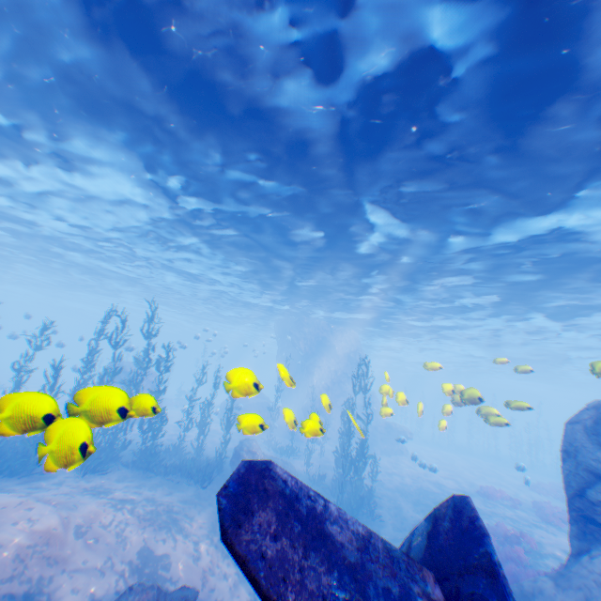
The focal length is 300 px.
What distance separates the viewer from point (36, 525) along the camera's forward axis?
7.81m

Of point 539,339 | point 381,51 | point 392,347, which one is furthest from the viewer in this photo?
point 392,347

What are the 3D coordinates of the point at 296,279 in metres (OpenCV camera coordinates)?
(-0.32, -1.59, 22.62)

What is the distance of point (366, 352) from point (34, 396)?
180 feet

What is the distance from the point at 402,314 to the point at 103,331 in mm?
22306

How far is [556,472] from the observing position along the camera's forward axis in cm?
3556

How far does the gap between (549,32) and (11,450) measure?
882 inches

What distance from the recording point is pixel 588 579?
7.28 metres

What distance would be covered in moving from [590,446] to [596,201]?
7.75 m

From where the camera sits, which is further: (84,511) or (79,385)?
(79,385)

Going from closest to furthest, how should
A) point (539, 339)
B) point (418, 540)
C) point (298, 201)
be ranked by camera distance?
point (418, 540) → point (298, 201) → point (539, 339)

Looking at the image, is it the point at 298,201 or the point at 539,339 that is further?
the point at 539,339

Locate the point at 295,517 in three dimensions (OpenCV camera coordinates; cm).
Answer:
(-5, 203, 281)

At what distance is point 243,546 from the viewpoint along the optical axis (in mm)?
2398

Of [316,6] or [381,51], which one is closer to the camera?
[316,6]

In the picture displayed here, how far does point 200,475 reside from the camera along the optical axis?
1492cm

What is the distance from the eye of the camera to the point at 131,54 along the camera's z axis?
25.7 ft

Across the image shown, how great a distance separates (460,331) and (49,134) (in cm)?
3190

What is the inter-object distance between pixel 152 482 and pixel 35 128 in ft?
49.8

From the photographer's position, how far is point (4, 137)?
12078 millimetres

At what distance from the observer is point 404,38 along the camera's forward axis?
6422 millimetres

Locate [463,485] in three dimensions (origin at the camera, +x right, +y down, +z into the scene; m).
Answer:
(12.53, 14.19, 23.11)

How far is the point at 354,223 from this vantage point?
13750mm
